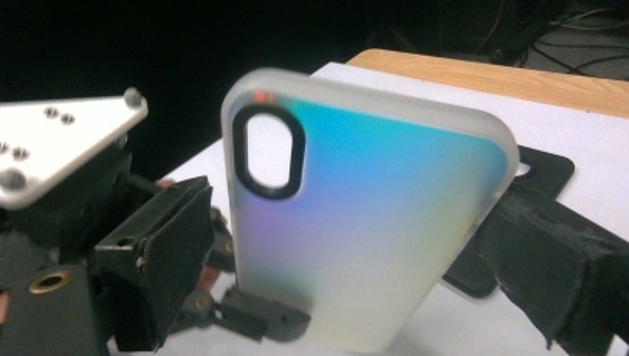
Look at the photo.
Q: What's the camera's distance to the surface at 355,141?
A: 9.2 cm
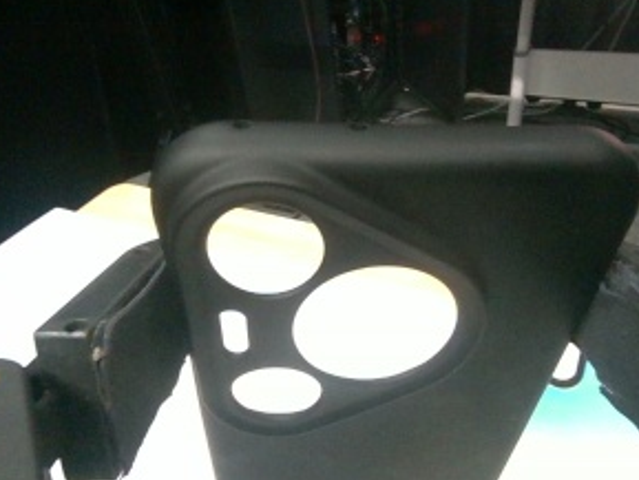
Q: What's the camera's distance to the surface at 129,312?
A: 7.3 cm
